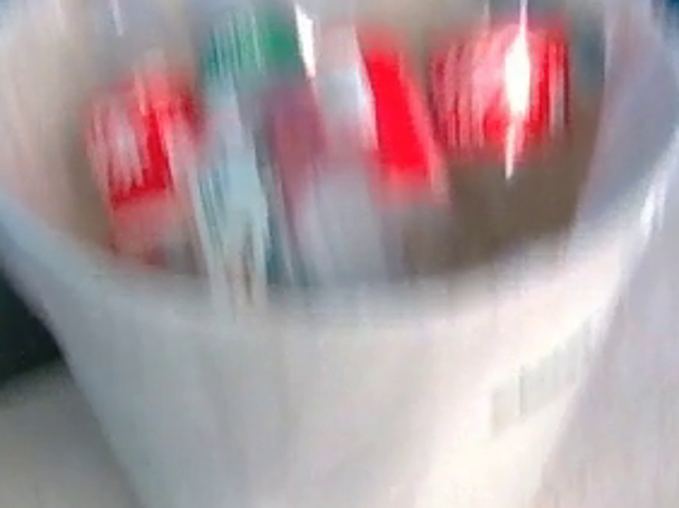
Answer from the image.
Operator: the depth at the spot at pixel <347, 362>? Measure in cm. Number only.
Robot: 28.1
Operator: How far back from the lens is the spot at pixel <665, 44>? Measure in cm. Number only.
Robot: 35.1
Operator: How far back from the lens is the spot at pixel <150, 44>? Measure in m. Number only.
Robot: 0.446
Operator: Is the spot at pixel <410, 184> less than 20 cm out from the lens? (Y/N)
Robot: N
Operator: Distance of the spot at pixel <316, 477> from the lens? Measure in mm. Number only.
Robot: 333
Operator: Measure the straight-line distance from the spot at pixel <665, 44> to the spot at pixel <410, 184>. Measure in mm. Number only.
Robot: 107
